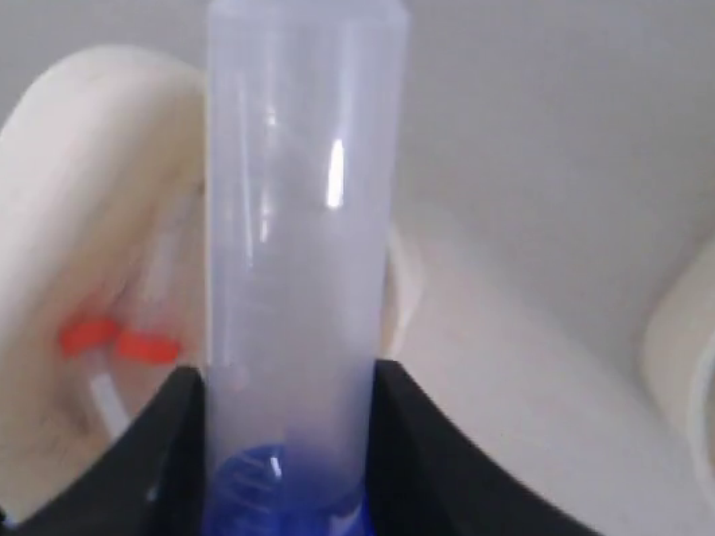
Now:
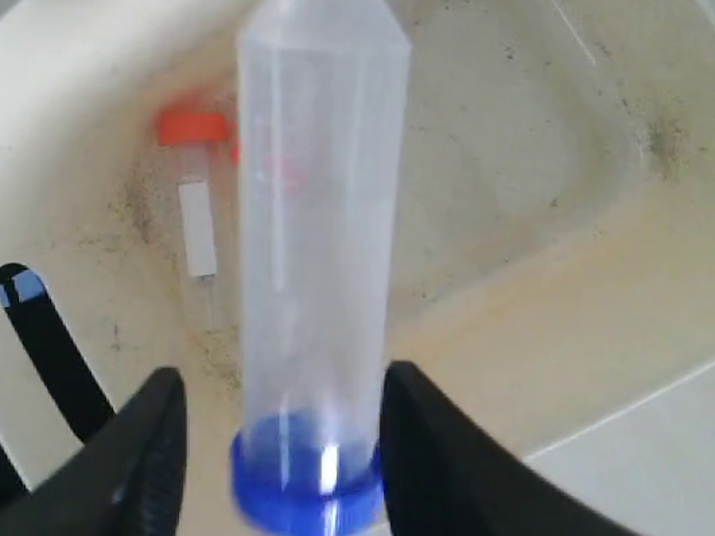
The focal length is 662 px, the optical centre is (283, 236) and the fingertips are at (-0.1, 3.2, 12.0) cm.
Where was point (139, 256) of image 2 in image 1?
[81, 449]
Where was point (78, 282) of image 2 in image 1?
[22, 486]
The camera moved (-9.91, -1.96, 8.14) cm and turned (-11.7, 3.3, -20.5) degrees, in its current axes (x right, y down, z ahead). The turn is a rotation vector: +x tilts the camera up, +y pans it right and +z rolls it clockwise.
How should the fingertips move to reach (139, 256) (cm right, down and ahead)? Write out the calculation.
Same point in image 1: (81, 449)
Lens distortion: small
Without the rotation = (81, 449) rotated by (11.7, -3.3, 20.5) degrees = (8, 224)
Shift in x = 8 - 139 = -131 px
Pixels from centre = 8 - 283 = -275 px
Depth = (focal length * move right - pixels from centre * move ahead) / shift = (662 * (-9.91) - (-275) * 8.14) / (-131) = (-6560.42 - (-2238.5)) / (-131) = -4321.92 / (-131) = 33.0 cm
Right of the camera = (x - centre x) * depth / focal length = (139 - 283) * 33.0 / 662 = -7.2 cm
Down from the camera = (y - centre y) * depth / focal length = (256 - 236) * 33.0 / 662 = 1.0 cm
From the fingertips = (right, down, depth) - fingertips = (-7.2, 1.0, 33.0) - (-0.1, 3.2, 12.0) = (-7.1, -2.2, 21.0) cm
If I closed now, would that point be between the fingertips? no
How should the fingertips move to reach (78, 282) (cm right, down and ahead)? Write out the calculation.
Same point in image 1: (22, 486)
Lens distortion: small
Without the rotation = (22, 486) rotated by (11.7, -3.3, 20.5) degrees = (-58, 238)
Shift in x = -58 - 78 = -136 px
Pixels from centre = -58 - 283 = -341 px
Depth = (focal length * move right - pixels from centre * move ahead) / shift = (662 * (-9.91) - (-341) * 8.14) / (-136) = (-6560.42 - (-2775.74)) / (-136) = -3784.68 / (-136) = 27.8 cm
Right of the camera = (x - centre x) * depth / focal length = (78 - 283) * 27.8 / 662 = -8.6 cm
Down from the camera = (y - centre y) * depth / focal length = (282 - 236) * 27.8 / 662 = 1.9 cm
From the fingertips = (right, down, depth) - fingertips = (-8.6, 1.9, 27.8) - (-0.1, 3.2, 12.0) = (-8.5, -1.3, 15.8) cm
If I closed now, would that point be between the fingertips? no
